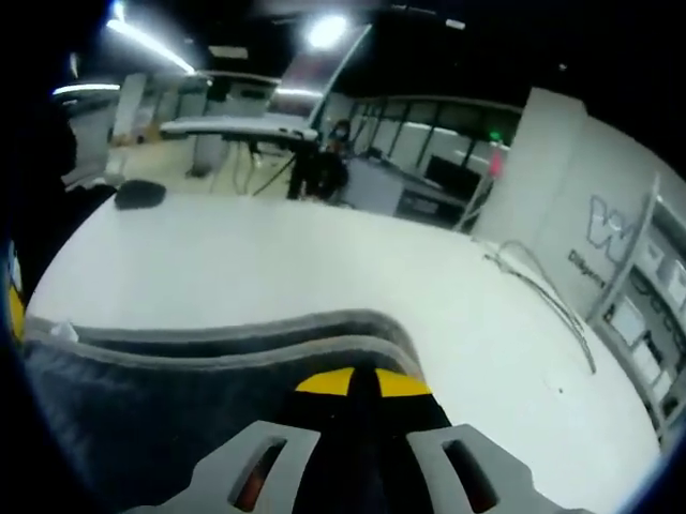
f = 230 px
distance from the surface at [433, 321] to the surface at [537, 201]:
2378mm.
deeper object, the surface at [261, 323] vs the surface at [433, 321]:
The surface at [433, 321].
depth reading for the surface at [537, 201]:
1688mm.
camera depth of the surface at [408, 293]:
260mm.
farther item, the surface at [479, 290] vs the surface at [411, 189]:
The surface at [411, 189].
the surface at [525, 154] z distance from camera:
1701mm.
estimated 3D distance, the surface at [411, 189] to the surface at [261, 323]:
1963mm.
